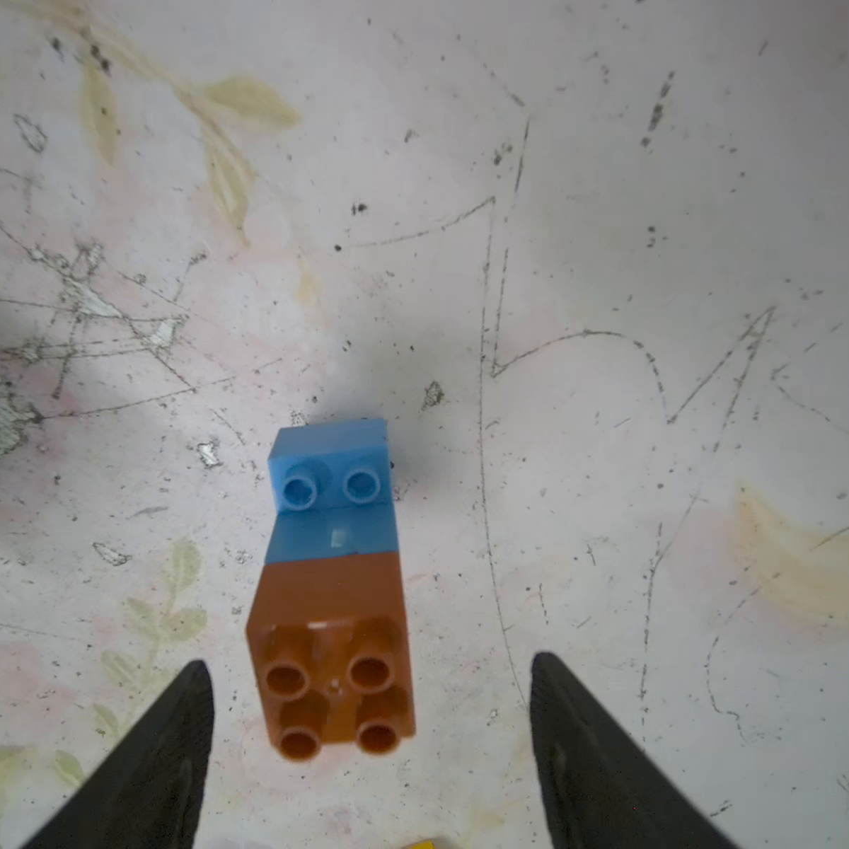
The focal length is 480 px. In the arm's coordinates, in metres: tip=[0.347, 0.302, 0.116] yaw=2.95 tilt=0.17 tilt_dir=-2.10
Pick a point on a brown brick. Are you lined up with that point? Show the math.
Brown brick: at (327, 603)
Where the gripper would land: (369, 688)
Offset right in the picture ~ -0.009 m
Offset up in the picture ~ 0.015 m
Picture right, in the arm's axes = (cos(yaw), sin(yaw)) = (cos(2.95), sin(2.95)) = (-0.982, 0.190)
Picture up, in the arm's axes = (-sin(yaw), cos(yaw)) = (-0.190, -0.982)
Move = offset right * picture right + offset up * picture up = -0.009 * (-0.982, 0.190) + 0.015 * (-0.190, -0.982) = (0.006, -0.016) m
Target = tip + move = (0.347, 0.302) + (0.006, -0.016) = (0.353, 0.286) m
Length of the move = sqrt(0.006**2 + (-0.016)**2) = 0.017 m
Lined up (within 0.02 m)? 0.017 < 0.02, so yes
